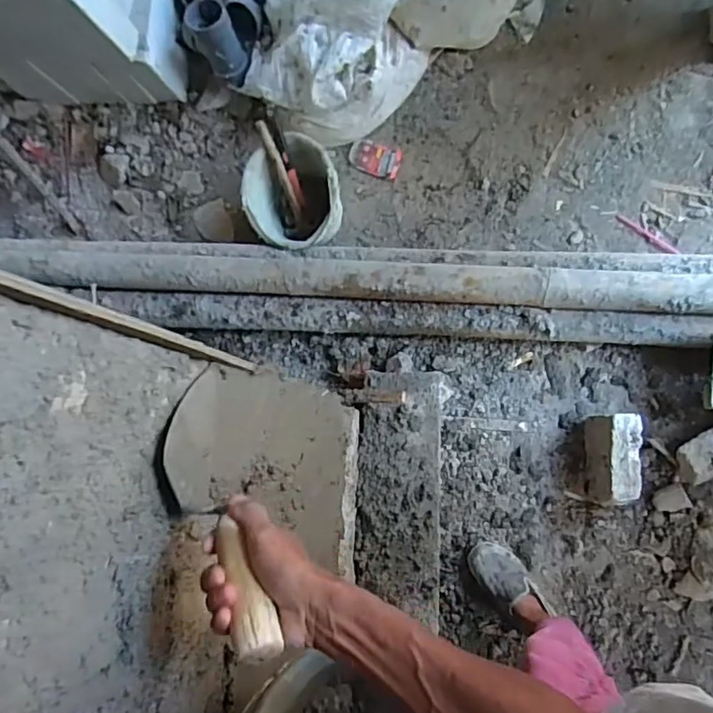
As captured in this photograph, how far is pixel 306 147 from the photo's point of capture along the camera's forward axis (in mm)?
1397

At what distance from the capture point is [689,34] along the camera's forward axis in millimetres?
1366

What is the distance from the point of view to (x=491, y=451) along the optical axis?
1.281m

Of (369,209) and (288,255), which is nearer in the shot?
(288,255)

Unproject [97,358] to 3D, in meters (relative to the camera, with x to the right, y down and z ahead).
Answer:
(-0.191, 0.005, 0.443)

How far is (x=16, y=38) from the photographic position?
4.737 ft

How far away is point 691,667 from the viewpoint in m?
1.131

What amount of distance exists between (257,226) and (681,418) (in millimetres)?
1082

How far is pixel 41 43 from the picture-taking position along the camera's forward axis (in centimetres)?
145.3

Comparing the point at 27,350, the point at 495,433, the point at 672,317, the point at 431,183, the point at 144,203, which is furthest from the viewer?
the point at 144,203

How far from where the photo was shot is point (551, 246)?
1.343 metres

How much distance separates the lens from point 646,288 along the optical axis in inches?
42.90

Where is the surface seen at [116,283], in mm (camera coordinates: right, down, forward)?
(-534, -157, 1355)

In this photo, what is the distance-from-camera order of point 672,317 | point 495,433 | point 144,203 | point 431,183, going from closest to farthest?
point 672,317 < point 495,433 < point 431,183 < point 144,203

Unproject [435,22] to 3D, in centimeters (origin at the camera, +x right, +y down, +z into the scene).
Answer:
(19.3, -76.8, 135.8)

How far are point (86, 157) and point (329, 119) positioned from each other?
70.3 cm

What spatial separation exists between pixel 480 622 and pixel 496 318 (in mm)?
713

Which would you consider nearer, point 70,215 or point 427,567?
point 427,567

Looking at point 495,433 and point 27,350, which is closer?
point 27,350

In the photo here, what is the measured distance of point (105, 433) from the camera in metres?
0.450

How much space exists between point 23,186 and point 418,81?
1119mm

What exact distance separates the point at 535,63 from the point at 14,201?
4.759ft

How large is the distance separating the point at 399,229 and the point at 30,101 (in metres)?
1.054
